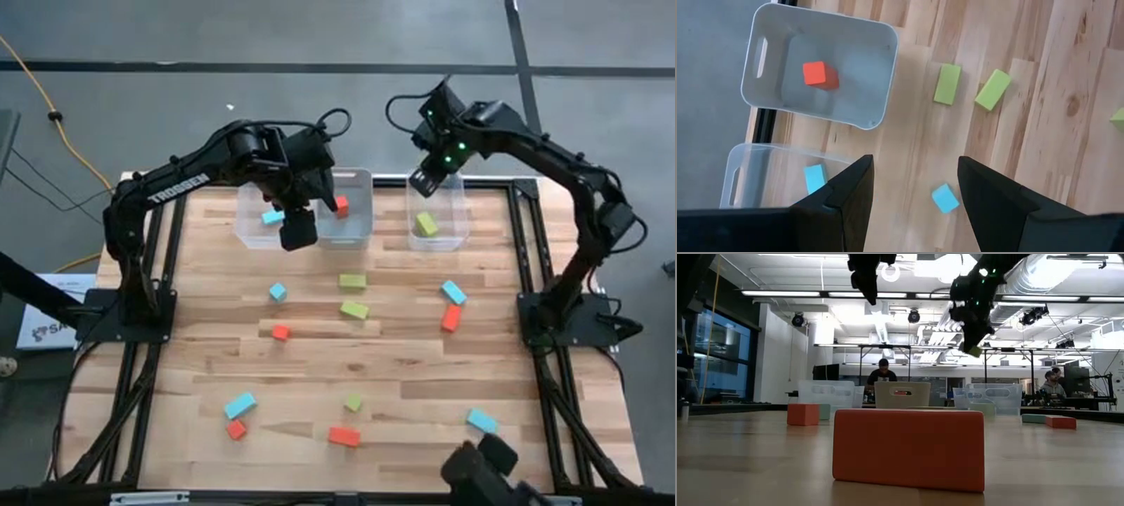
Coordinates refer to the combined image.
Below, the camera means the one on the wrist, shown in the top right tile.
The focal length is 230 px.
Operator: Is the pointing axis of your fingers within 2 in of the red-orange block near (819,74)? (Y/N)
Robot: N
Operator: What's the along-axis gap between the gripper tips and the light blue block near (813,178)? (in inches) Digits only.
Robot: 8.2
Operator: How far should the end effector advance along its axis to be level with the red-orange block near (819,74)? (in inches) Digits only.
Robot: 8.5
